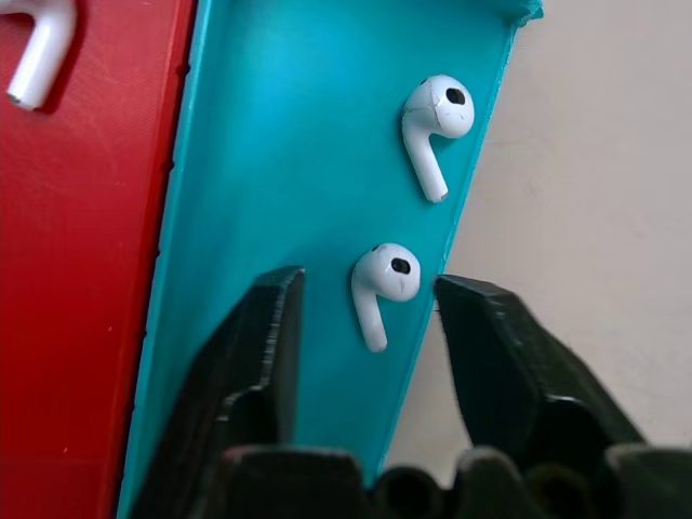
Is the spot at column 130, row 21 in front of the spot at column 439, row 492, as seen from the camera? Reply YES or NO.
NO
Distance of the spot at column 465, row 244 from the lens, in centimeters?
11.7
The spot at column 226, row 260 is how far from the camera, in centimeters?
10.4
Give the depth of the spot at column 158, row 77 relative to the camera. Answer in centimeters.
9.0
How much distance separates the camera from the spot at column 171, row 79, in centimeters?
8.9
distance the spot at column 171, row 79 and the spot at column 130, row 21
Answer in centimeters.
1.3
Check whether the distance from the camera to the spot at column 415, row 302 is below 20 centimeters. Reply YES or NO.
YES
